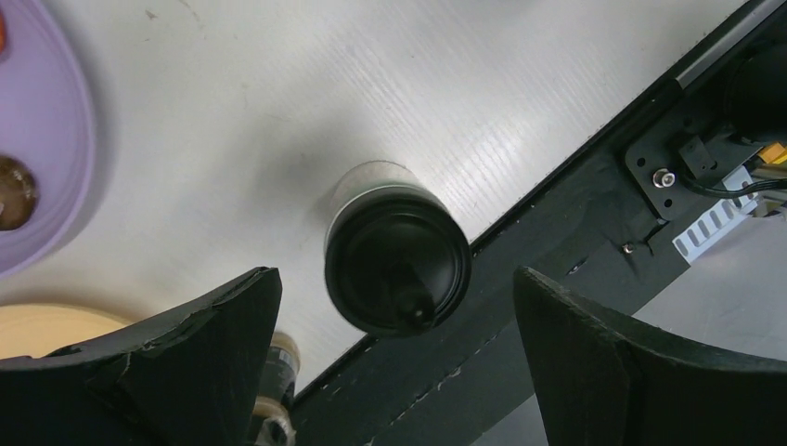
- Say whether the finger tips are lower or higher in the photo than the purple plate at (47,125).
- lower
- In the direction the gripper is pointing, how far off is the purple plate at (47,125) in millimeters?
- 106 mm
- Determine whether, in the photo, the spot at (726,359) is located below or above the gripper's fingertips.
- below
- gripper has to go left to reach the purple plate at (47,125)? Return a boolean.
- true
